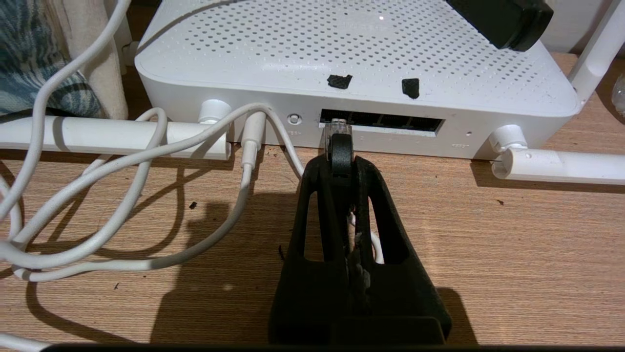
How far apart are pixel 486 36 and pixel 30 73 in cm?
20.2

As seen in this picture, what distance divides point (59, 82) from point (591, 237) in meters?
0.23

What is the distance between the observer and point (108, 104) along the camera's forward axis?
13.2 centimetres

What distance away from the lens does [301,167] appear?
143 mm

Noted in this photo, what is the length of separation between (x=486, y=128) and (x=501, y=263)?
0.195ft

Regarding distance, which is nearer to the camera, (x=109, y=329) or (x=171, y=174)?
(x=109, y=329)

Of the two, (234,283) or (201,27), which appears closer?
(234,283)

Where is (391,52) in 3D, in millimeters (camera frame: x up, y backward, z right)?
(61, -148, 36)

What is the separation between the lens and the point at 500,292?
0.417 feet

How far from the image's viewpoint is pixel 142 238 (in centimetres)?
12.6

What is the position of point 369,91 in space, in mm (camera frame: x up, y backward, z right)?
(38, -133, 23)

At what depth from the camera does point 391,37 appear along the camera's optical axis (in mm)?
154

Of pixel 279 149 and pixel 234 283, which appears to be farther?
pixel 279 149

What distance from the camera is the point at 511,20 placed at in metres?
0.15

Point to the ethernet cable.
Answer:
[339, 147]

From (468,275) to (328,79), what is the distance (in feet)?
0.32

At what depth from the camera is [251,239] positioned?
0.13 metres

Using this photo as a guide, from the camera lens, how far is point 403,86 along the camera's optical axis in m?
0.14
